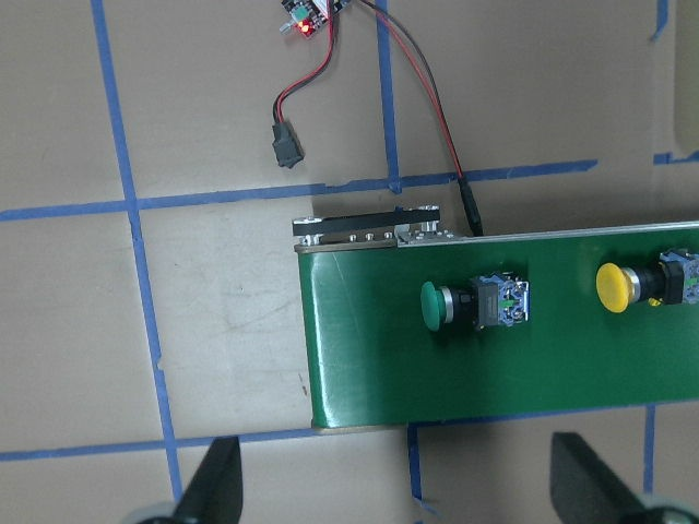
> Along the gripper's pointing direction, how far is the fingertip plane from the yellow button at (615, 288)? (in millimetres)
229 mm along the approach axis.
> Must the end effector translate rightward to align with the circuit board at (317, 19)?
no
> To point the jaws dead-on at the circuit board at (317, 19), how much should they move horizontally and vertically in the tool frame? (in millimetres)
Go 45 mm to the left and 233 mm up.
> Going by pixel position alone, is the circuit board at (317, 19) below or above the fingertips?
In the camera image, the circuit board at (317, 19) is above the fingertips.
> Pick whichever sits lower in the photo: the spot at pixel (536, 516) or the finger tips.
The spot at pixel (536, 516) is lower in the photo.
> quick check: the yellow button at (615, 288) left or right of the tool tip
Right, that's it.
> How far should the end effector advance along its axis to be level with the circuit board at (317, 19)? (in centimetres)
29.6 cm or so.
